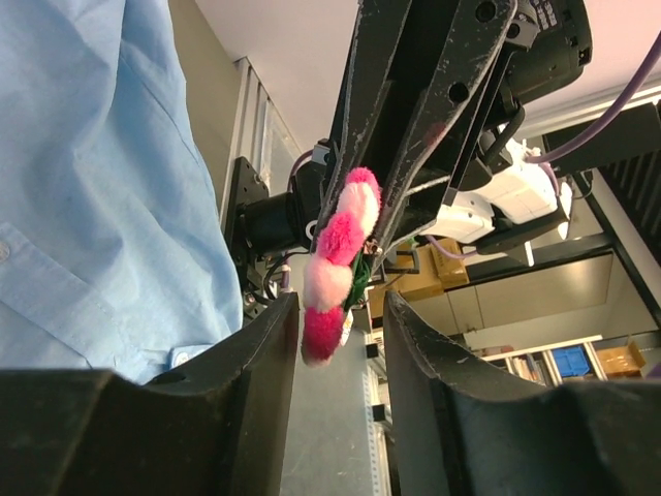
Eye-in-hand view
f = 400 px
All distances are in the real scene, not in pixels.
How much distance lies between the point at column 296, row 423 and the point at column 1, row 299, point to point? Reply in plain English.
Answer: I get 338 millimeters.
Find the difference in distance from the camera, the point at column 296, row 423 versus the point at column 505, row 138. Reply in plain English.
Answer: The point at column 296, row 423 is farther by 150 millimeters.
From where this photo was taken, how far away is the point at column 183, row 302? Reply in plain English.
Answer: I'd estimate 292 millimeters.
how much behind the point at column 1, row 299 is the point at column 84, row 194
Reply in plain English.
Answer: Just about 33 millimeters.
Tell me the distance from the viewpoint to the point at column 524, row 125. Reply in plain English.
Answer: I'd estimate 705 millimeters.
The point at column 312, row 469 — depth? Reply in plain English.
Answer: Somewhere near 461 millimeters.
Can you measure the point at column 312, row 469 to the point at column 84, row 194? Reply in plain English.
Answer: That's roughly 388 millimeters.
